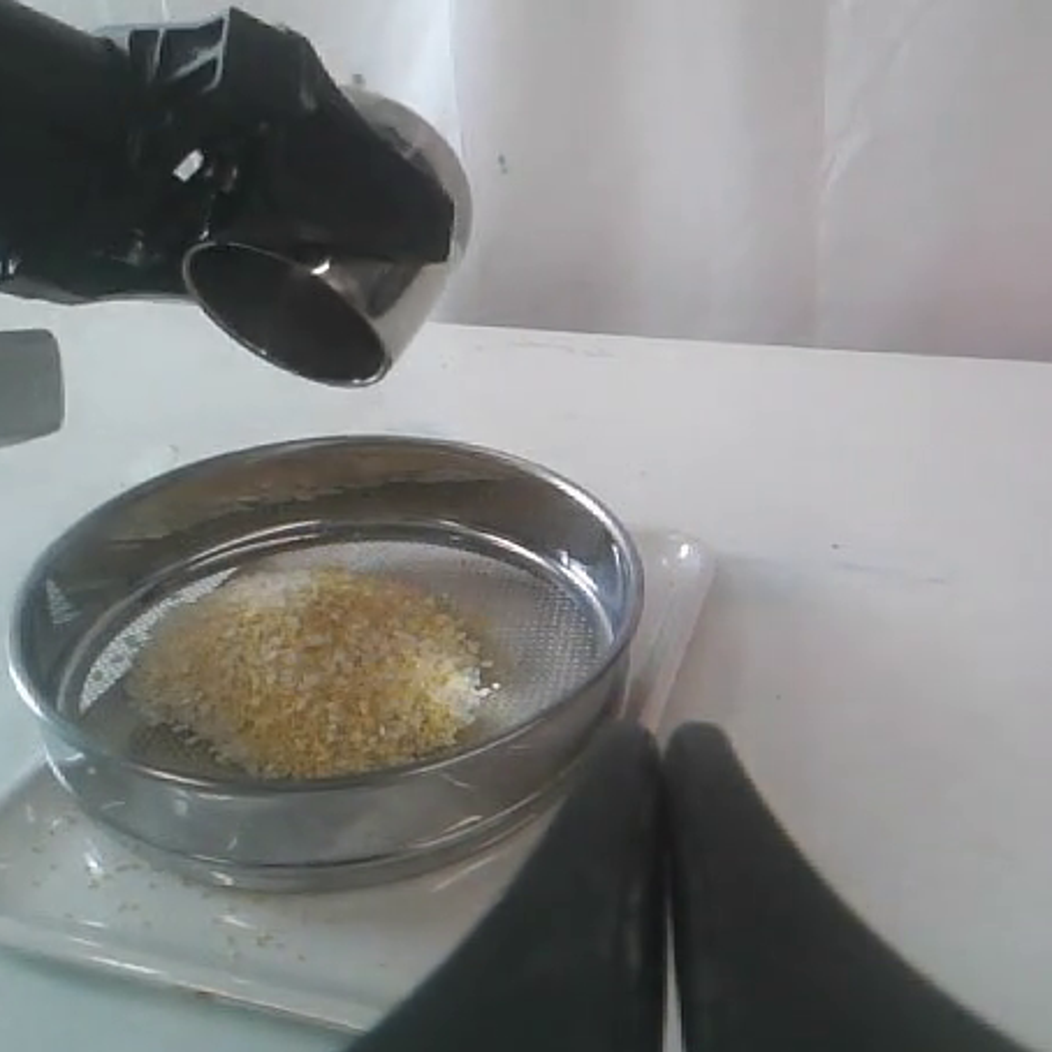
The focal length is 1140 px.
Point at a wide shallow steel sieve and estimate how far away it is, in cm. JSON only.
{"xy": [522, 554], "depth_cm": 46.2}
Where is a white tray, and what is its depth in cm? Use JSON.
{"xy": [33, 881], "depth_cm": 33.7}
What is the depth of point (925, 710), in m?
0.408
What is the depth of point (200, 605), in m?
0.410
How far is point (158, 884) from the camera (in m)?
0.337
